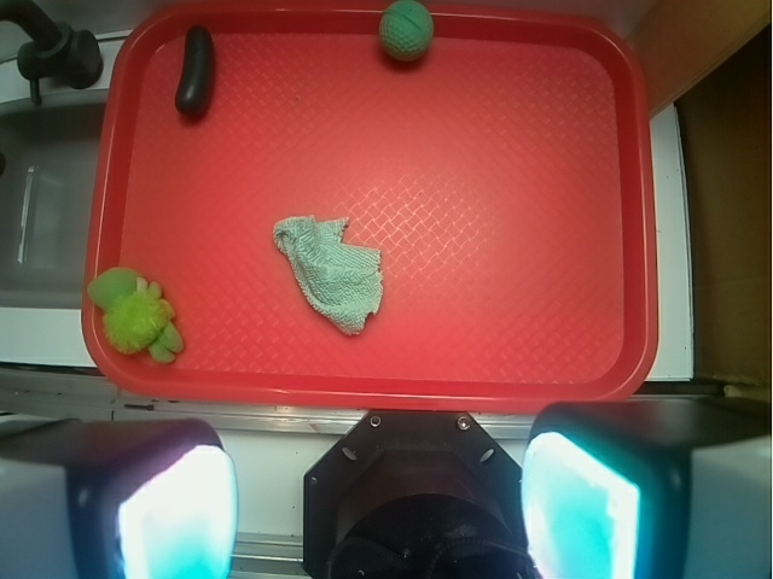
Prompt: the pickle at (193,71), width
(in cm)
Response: 2.4

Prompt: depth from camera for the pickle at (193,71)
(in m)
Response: 0.296

